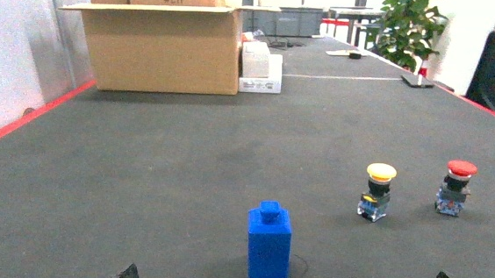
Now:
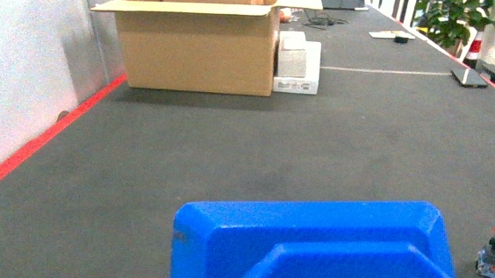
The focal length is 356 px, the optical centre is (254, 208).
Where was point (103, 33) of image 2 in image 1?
[70, 39]
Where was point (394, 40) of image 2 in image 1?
[349, 57]
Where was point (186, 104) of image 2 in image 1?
[154, 102]
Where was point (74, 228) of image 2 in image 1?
[42, 194]
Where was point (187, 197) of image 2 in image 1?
[158, 167]
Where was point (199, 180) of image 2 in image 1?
[170, 155]
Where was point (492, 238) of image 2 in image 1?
[447, 175]
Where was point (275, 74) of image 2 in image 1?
[240, 75]
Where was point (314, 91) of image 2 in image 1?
[278, 90]
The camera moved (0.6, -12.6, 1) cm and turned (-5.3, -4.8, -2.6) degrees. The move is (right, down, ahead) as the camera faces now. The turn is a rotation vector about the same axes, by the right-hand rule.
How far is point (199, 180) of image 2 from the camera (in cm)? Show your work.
Same point in image 1: (170, 155)
Lens distortion: small
Without the rotation = (170, 155) rotated by (5.3, 4.8, 2.6) degrees = (203, 119)
Shift in y = 119 - 180 = -61 px
Pixels from centre = 119 - 208 = -89 px
Depth = (focal length * move down - pixels from centre * move ahead) / shift = (356 * (-12.6) - (-89) * 1) / (-61) = (-4485.6 - (-89)) / (-61) = -4396.6 / (-61) = 72.1 cm
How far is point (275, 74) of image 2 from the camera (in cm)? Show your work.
Same point in image 1: (240, 75)
Lens distortion: small
Without the rotation = (240, 75) rotated by (5.3, 4.8, 2.6) degrees = (277, 36)
Shift in y = 36 - 74 = -38 px
Pixels from centre = 36 - 208 = -172 px
Depth = (focal length * move down - pixels from centre * move ahead) / shift = (356 * (-12.6) - (-172) * 1) / (-38) = (-4485.6 - (-172)) / (-38) = -4313.6 / (-38) = 113.5 cm
